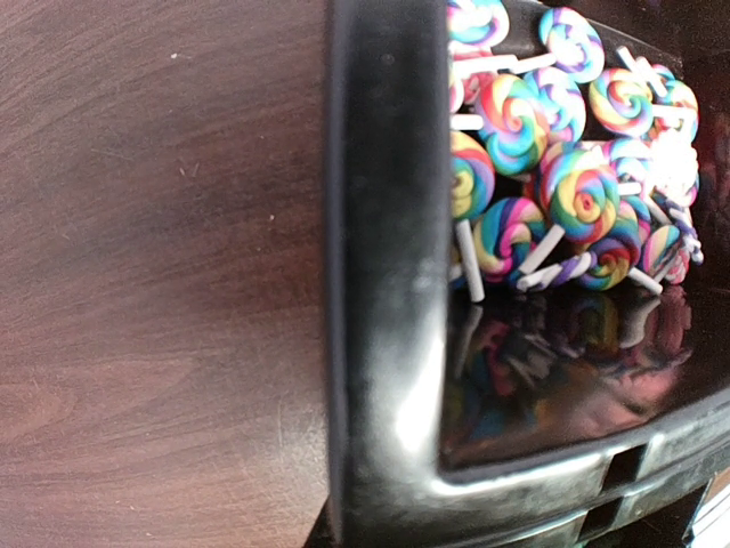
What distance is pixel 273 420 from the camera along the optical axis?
16.4 centimetres

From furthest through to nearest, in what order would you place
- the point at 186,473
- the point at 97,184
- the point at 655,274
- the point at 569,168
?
the point at 186,473, the point at 97,184, the point at 655,274, the point at 569,168

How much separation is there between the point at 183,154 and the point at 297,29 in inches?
2.94

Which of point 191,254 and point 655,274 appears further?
point 191,254

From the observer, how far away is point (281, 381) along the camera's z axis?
16.2 cm

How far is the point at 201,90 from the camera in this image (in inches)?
5.53

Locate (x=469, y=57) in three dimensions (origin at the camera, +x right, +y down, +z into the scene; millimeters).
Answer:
(26, -63, 91)

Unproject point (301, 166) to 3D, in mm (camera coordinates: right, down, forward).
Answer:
(-30, -49, 151)

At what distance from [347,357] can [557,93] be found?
108 millimetres

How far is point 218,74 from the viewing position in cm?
14.0

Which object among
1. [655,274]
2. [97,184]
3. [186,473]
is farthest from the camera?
[186,473]

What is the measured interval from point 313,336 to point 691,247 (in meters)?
0.16

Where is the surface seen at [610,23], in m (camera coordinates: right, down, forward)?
(0.091, -0.101, 0.105)

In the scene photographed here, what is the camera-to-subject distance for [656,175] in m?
0.10

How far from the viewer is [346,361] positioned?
34mm

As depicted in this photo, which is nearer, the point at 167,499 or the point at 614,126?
the point at 614,126

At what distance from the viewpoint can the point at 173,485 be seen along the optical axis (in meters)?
0.16

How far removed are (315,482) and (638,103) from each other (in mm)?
211

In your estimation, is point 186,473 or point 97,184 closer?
point 97,184

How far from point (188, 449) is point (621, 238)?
20.1 cm

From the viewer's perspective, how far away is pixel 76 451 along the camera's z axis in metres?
0.15

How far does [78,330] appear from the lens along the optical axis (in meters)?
0.14

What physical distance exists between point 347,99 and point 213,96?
0.476ft
